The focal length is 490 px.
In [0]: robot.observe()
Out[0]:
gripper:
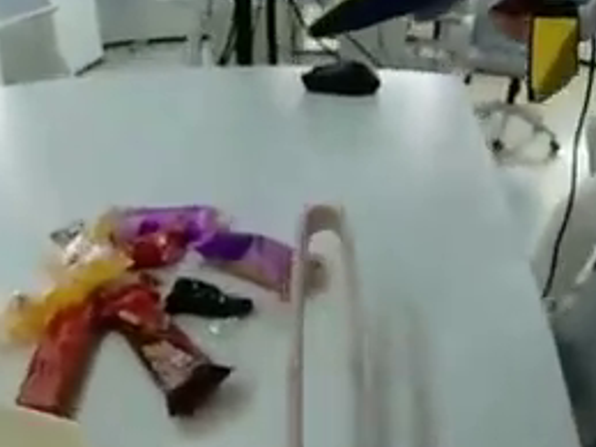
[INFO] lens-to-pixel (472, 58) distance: 233 cm
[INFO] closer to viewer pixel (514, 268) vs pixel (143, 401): pixel (143, 401)
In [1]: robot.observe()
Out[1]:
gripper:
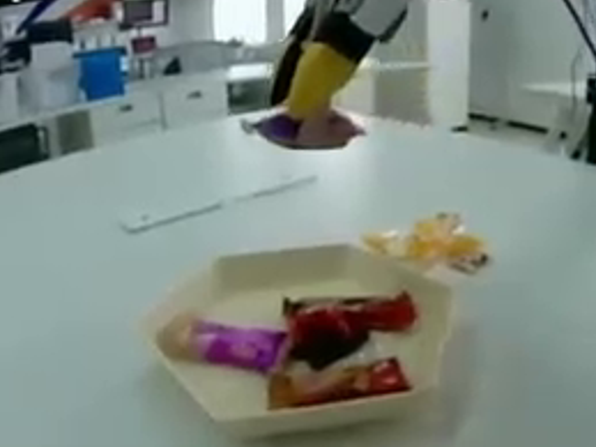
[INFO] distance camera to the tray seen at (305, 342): 32 cm
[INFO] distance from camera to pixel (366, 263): 40 cm
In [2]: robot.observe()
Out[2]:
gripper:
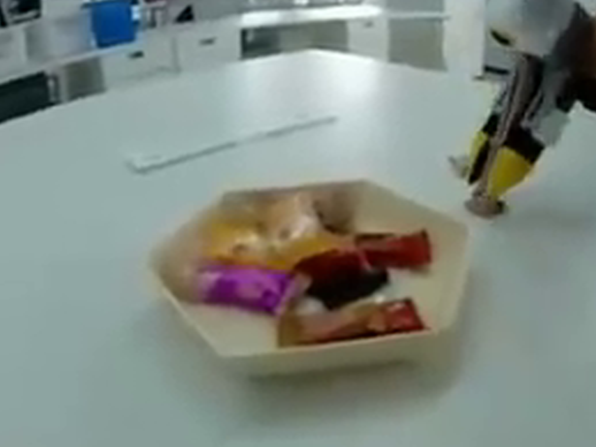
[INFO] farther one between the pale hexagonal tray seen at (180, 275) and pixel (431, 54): pixel (431, 54)
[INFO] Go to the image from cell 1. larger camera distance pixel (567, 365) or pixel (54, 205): pixel (54, 205)
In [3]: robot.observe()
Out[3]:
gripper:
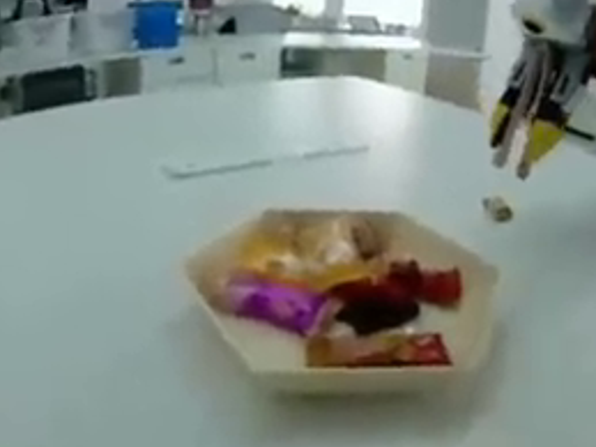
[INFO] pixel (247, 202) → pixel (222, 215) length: 4 cm
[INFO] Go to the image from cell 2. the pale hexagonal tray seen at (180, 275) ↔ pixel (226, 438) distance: 13 cm
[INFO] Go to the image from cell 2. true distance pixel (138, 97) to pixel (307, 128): 45 cm
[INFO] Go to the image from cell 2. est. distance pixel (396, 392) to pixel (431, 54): 426 cm
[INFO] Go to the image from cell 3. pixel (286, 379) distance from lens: 24 cm
